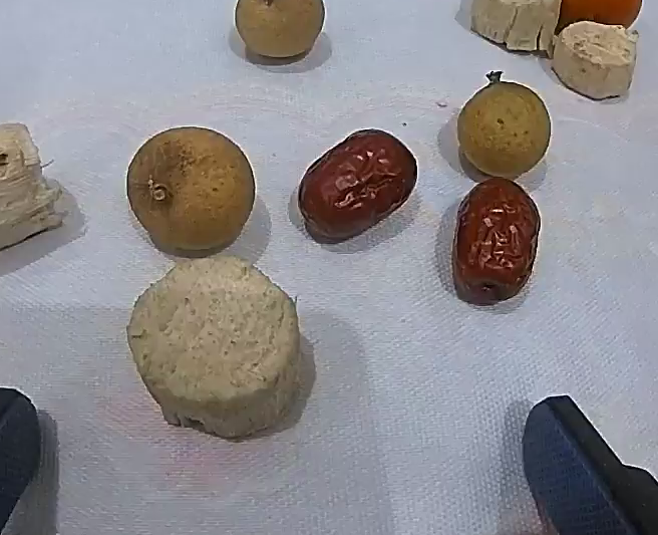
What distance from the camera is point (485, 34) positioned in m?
0.184

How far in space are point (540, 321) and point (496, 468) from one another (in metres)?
0.035

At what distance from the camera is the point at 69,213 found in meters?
0.138

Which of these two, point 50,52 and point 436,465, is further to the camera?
point 50,52

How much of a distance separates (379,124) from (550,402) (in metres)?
0.086

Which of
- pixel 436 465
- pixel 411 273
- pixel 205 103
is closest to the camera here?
pixel 436 465

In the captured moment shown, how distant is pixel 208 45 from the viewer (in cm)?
17.4

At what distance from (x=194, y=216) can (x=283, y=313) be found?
28 millimetres

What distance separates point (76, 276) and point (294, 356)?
5.6cm

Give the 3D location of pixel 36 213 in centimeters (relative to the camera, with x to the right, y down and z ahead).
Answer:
(-6.4, -1.2, 12.5)

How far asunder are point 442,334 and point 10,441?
0.088 metres

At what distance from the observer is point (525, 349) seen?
128 mm

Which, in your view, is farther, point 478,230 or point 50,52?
point 50,52

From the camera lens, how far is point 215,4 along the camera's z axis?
0.610ft

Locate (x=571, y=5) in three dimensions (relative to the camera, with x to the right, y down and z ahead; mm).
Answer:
(79, -83, 176)

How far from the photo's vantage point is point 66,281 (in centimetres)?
12.8

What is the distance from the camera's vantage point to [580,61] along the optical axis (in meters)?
0.166

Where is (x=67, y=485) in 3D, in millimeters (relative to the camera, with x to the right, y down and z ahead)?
(-49, 42, 105)

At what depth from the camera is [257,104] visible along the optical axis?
6.36 inches

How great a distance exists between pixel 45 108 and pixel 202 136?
0.214ft

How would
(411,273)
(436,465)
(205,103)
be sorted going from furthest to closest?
(205,103)
(411,273)
(436,465)

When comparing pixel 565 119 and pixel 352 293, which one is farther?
pixel 565 119

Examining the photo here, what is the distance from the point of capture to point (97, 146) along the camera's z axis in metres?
0.150
